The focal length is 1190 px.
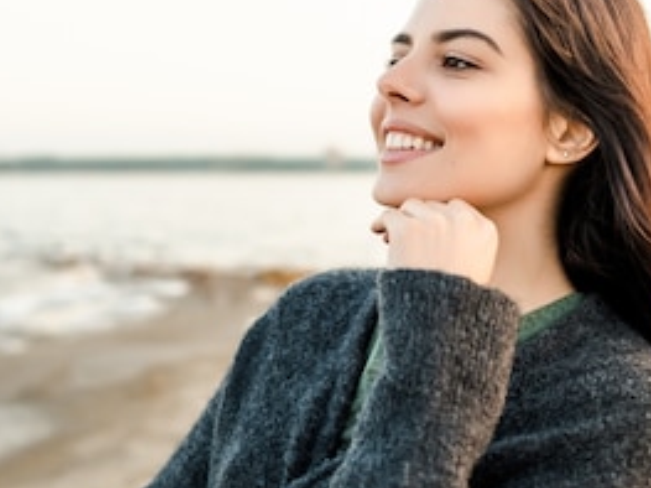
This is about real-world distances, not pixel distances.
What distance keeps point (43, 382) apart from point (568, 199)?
12.7 meters

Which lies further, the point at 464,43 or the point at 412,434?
the point at 464,43

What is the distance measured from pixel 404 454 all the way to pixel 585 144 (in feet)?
2.32

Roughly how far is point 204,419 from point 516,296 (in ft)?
2.03

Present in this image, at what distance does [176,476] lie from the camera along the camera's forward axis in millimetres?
2068

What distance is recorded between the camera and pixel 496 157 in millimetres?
1864

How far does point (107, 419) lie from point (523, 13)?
10.4 metres

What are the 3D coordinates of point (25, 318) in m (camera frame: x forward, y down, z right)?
(21.28, 1.34, -5.40)

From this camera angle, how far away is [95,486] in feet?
29.1

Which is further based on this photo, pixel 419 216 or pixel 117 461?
pixel 117 461

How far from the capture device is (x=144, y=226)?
61.6m

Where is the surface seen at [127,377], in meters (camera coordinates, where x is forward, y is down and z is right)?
(14.45, 1.64, -2.43)

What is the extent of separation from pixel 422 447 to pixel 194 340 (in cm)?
1702

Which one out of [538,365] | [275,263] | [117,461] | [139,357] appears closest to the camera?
[538,365]

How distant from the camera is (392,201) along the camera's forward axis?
186cm

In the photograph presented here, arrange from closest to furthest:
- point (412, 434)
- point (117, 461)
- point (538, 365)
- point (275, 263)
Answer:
point (412, 434) < point (538, 365) < point (117, 461) < point (275, 263)

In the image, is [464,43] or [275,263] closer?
[464,43]

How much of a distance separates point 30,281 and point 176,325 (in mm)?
10882

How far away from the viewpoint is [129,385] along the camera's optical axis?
13875mm

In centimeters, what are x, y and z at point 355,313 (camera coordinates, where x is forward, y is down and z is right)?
(202, 12, 5)

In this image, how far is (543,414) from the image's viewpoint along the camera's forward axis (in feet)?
5.63

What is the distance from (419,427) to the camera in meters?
1.51

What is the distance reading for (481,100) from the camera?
6.07 ft
